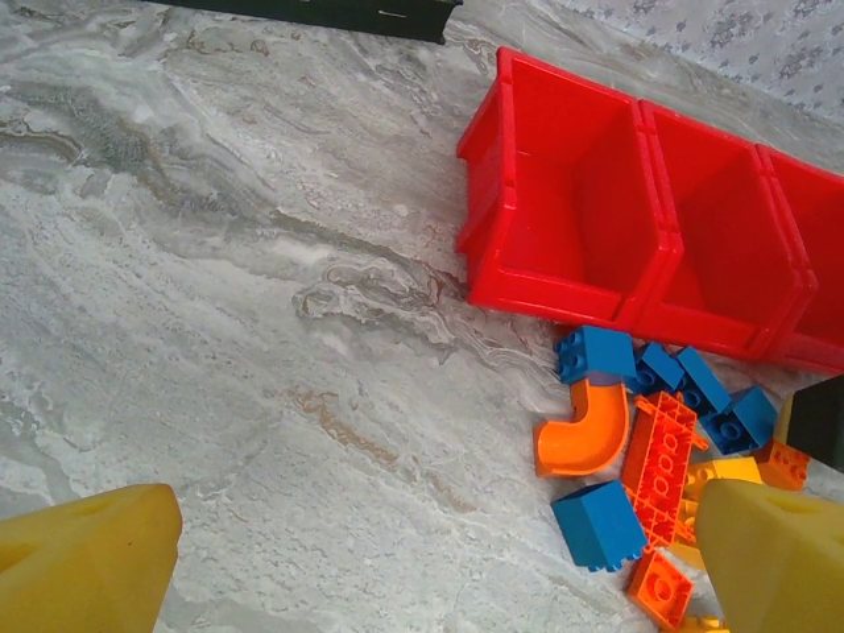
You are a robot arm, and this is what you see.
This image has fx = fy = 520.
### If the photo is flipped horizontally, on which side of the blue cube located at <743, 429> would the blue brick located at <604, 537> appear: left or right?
right

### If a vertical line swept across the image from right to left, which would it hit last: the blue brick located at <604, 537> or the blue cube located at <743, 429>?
the blue brick

